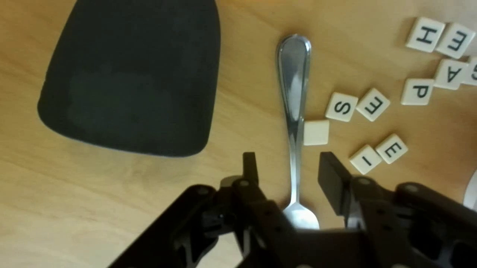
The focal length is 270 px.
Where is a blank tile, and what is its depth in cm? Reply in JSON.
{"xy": [316, 132], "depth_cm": 20.1}
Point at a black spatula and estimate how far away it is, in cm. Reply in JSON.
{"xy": [133, 77], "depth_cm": 15.4}
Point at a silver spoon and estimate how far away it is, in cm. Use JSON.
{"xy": [295, 127], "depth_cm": 20.1}
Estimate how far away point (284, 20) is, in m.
0.175
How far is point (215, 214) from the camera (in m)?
0.115
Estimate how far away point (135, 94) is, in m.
0.154
